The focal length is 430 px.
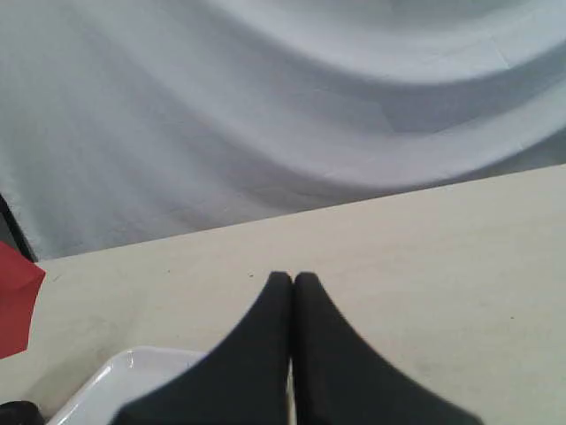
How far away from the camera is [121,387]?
0.42 meters

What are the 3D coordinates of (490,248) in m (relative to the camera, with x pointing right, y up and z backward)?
(0.244, -0.062, -0.514)

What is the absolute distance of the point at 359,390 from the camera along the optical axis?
0.211ft

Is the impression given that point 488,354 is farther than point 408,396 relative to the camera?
Yes

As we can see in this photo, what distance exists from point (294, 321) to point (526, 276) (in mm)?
439

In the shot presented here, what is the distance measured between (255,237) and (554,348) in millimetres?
396

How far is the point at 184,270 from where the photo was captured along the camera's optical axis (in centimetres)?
60.2

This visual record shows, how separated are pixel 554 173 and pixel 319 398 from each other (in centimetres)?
71.8

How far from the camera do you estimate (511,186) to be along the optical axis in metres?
0.64

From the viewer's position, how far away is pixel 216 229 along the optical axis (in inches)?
27.70

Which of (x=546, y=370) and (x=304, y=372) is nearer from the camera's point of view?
(x=304, y=372)

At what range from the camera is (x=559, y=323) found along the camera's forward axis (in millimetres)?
392

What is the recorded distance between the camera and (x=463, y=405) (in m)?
0.34

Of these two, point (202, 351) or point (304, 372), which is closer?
point (304, 372)

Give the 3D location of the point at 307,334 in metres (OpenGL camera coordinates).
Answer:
(0.005, -0.027, -0.086)

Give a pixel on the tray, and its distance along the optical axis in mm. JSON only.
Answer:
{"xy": [116, 382], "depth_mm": 427}

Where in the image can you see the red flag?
(16, 297)

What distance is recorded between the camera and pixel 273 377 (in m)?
0.07

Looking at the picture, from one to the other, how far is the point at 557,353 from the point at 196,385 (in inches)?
15.60
